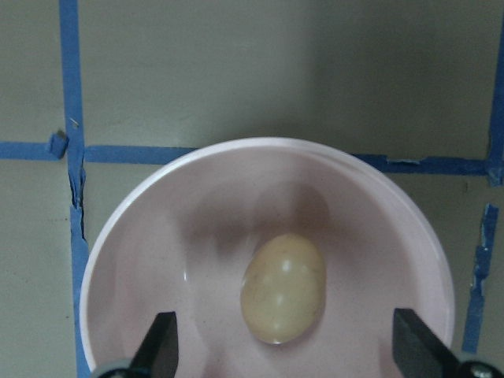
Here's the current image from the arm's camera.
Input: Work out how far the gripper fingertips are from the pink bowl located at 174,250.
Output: 7.1 cm
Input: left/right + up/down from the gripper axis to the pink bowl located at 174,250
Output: 5.6 cm left / 2.1 cm up
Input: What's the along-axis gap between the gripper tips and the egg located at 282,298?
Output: 1.6 cm
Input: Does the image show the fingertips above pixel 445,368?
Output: yes
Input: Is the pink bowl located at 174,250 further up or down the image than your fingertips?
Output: up
